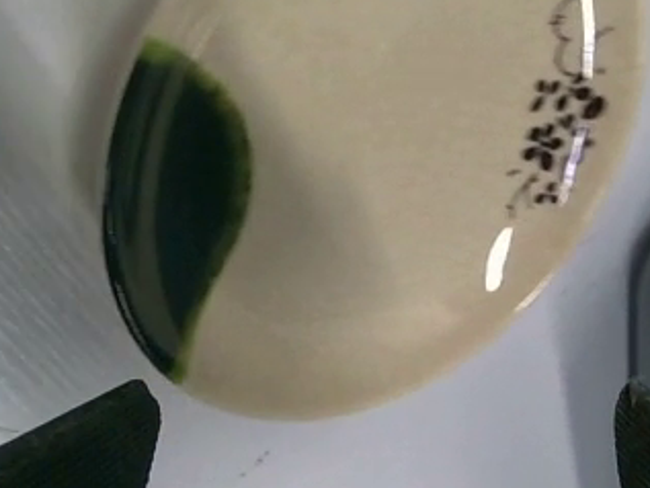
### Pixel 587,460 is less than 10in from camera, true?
No

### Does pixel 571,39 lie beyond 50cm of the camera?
No

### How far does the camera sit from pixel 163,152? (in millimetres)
170mm

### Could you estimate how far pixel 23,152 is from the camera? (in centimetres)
15.9cm

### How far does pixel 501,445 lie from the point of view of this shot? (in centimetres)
32.1cm

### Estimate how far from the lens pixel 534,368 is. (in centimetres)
30.4cm

